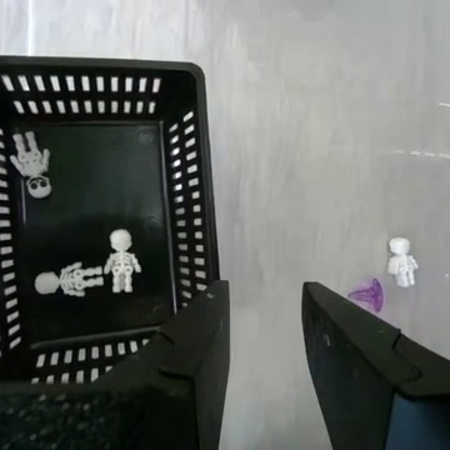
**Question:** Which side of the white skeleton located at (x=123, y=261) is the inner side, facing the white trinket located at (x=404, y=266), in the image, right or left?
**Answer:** right

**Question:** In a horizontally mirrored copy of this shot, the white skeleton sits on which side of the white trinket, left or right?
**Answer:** right

